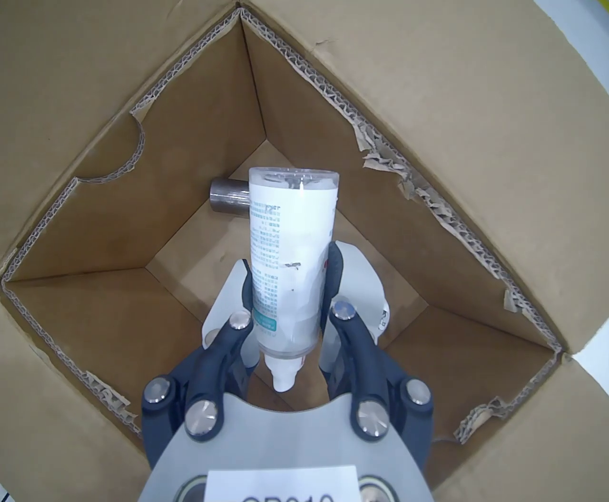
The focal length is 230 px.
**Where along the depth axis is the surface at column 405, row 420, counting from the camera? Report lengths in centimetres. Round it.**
The camera is 6 centimetres from the surface at column 405, row 420.

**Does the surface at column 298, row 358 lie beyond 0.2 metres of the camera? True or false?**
False.

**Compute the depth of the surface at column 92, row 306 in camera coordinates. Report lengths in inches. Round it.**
7 inches, roughly.

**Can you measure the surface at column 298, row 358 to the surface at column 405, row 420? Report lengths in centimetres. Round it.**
6 centimetres

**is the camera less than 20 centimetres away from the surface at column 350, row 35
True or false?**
True.

